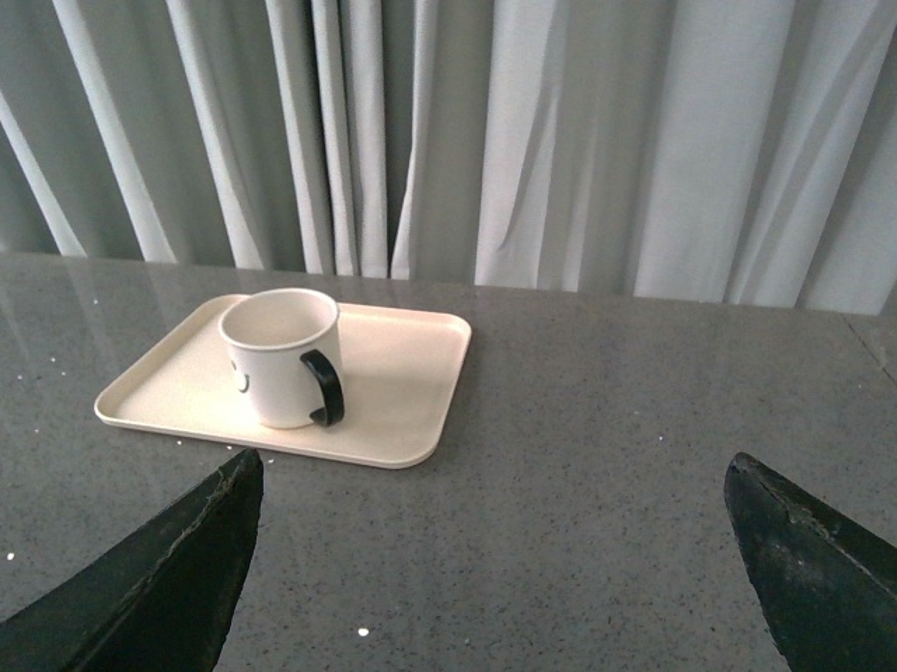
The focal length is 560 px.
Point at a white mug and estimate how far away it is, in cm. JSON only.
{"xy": [282, 332], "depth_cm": 49.5}
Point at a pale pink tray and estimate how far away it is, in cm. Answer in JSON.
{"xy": [402, 356], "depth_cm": 56.0}
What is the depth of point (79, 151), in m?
0.724
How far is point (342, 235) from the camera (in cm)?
68.4
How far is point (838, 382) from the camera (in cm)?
51.7
